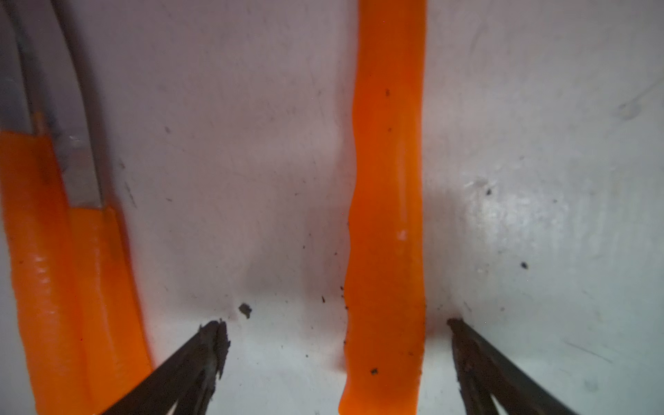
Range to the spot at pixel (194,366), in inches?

3.0 in.

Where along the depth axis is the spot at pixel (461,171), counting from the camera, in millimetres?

72 mm.

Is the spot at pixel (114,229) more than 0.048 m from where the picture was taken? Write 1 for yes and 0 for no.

1

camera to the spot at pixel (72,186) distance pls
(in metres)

0.086 m.

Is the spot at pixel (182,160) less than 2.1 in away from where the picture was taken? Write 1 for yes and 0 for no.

0

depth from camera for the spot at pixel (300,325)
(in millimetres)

104 mm.

